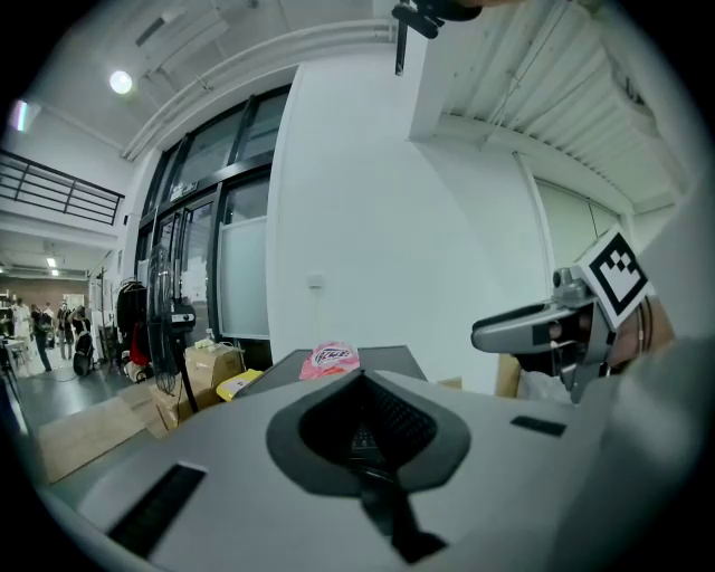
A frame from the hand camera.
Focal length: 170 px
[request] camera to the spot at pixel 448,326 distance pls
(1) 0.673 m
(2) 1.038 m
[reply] 2
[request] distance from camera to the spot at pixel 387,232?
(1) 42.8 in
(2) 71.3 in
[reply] 1
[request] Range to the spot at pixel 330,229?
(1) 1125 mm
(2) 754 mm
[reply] 1
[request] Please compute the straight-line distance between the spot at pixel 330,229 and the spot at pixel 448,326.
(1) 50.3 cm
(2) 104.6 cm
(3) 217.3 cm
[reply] 2
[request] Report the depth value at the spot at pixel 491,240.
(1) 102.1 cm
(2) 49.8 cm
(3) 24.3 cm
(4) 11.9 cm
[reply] 1
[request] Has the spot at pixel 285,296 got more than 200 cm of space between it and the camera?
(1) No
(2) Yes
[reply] 1
